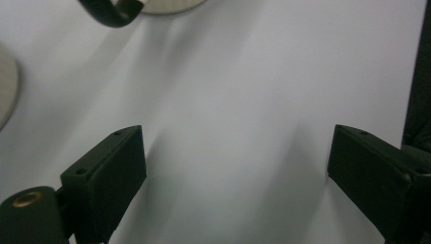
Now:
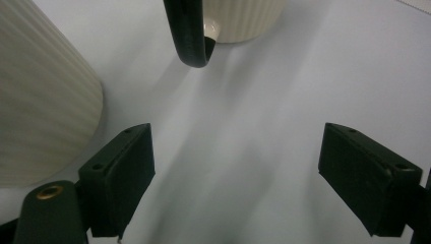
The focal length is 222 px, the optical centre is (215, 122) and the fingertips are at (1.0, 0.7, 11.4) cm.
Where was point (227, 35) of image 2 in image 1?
[162, 2]
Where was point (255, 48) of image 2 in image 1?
[200, 16]
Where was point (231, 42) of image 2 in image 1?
[169, 11]
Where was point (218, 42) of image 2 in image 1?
[151, 10]
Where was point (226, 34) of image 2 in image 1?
[161, 2]
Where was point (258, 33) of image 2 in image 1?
[199, 0]
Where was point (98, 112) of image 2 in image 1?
[9, 95]
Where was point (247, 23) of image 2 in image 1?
out of view
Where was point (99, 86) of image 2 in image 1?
[13, 67]
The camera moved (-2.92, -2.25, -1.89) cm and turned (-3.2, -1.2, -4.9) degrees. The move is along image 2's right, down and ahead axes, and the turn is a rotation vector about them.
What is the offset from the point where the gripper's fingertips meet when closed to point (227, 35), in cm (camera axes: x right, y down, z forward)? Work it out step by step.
Match in image 1: (162, 2)
Lens distortion: small
With the camera's turn undone = (162, 2) rotated by (3.2, 1.2, 4.9) degrees = (176, -18)
Disparity in y = -18 - 35 = -53 px
Pixels from centre = -18 - 122 = -140 px
Depth = (focal length * move down - pixels from centre * move ahead) / disparity = (222 * (-2.25) - (-140) * (-1.89)) / (-53) = (-499.5 - 264.6) / (-53) = -764.1 / (-53) = 14.4 cm
Right of the camera = (x - centre x) * depth / focal length = (227 - 215) * 14.4 / 222 = 0.8 cm
Down from the camera = (y - centre y) * depth / focal length = (35 - 122) * 14.4 / 222 = -5.6 cm
From the fingertips = (right, down, depth) - fingertips = (0.8, -5.6, 14.4) - (1.0, 0.7, 11.4) = (-0.2, -6.3, 3.0) cm
Between the fingers? no
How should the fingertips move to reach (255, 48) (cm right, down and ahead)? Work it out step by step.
Match in image 1: (200, 16)
Lens distortion: small
With the camera's turn undone = (200, 16) rotated by (3.2, 1.2, 4.9) degrees = (214, 0)
Disparity in y = 0 - 48 = -48 px
Pixels from centre = 0 - 122 = -122 px
Depth = (focal length * move down - pixels from centre * move ahead) / disparity = (222 * (-2.25) - (-122) * (-1.89)) / (-48) = (-499.5 - 230.58) / (-48) = -730.08 / (-48) = 15.2 cm
Right of the camera = (x - centre x) * depth / focal length = (255 - 215) * 15.2 / 222 = 2.7 cm
Down from the camera = (y - centre y) * depth / focal length = (48 - 122) * 15.2 / 222 = -5.1 cm
From the fingertips = (right, down, depth) - fingertips = (2.7, -5.1, 15.2) - (1.0, 0.7, 11.4) = (1.7, -5.8, 3.8) cm
Between the fingers? no
